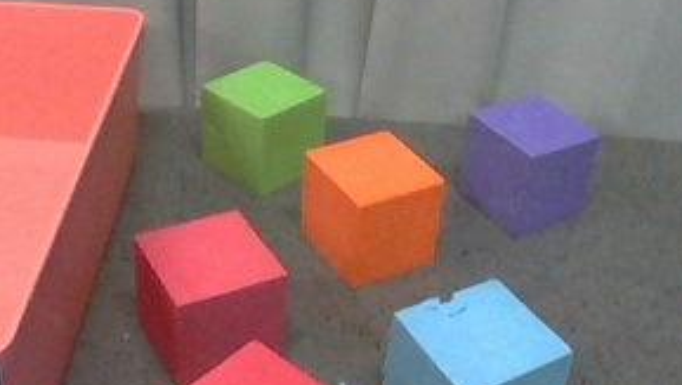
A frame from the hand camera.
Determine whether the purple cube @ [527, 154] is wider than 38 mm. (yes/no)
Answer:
yes
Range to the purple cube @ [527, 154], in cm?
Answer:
Around 57.4 cm.
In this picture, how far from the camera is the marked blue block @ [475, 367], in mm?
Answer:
About 420 mm from the camera.
